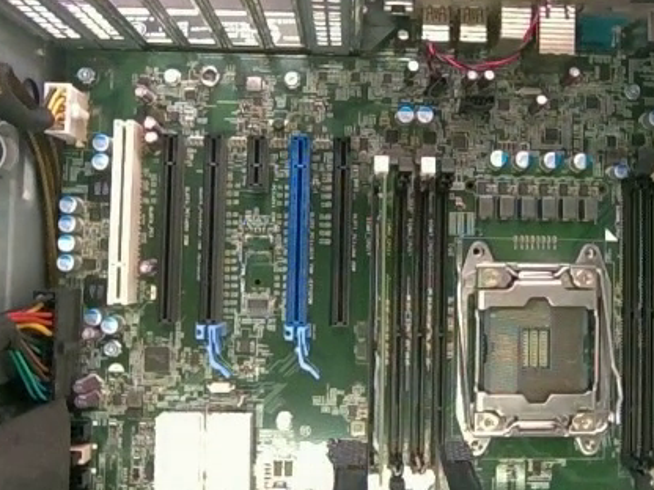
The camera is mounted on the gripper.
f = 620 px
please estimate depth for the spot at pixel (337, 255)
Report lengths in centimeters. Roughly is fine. Roughly 31cm from the viewpoint.
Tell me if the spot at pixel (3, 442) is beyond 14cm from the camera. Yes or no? yes
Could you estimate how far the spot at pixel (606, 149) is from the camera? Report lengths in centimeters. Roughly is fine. The spot at pixel (606, 149) sits about 31cm away.
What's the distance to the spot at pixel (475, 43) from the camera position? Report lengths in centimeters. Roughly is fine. 30cm, roughly.
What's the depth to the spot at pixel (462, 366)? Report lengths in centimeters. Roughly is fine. Around 30cm.
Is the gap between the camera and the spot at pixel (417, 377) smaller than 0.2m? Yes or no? no
